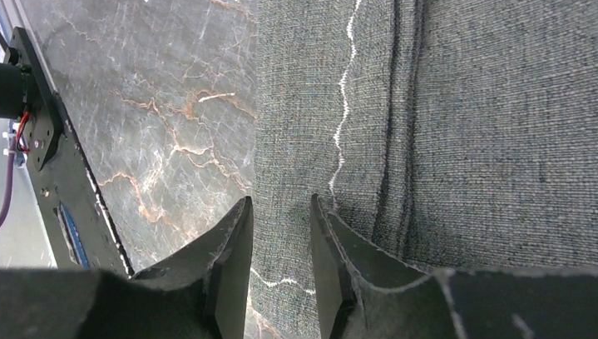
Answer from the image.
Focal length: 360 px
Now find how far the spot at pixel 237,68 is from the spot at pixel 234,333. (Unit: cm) Roughly 15.3 cm.
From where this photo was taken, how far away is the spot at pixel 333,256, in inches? Roughly 3.4 in.
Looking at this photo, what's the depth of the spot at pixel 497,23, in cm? Roughly 13.1 cm.
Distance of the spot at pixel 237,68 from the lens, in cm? Roughly 20.9 cm.
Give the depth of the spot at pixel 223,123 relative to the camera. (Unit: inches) Roughly 8.5 in.
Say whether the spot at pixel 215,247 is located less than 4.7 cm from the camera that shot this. Nope.
